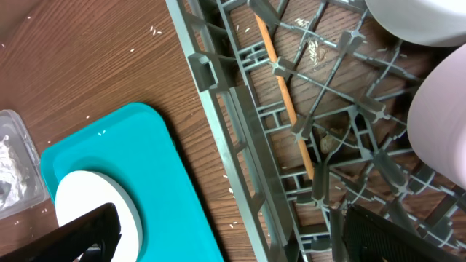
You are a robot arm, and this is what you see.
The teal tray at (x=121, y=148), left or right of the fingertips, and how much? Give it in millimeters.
169 millimeters left to line up with the teal tray at (x=121, y=148).
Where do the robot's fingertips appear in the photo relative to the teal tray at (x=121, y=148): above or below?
The robot's fingertips appear below the teal tray at (x=121, y=148) in the photo.
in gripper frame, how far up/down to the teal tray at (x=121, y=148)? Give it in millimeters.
For the arm to point straight at the teal tray at (x=121, y=148), its up/down shift in the gripper's frame is 105 millimeters down.
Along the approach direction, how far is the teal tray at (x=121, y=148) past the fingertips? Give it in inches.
About 9.6 inches along the axis.
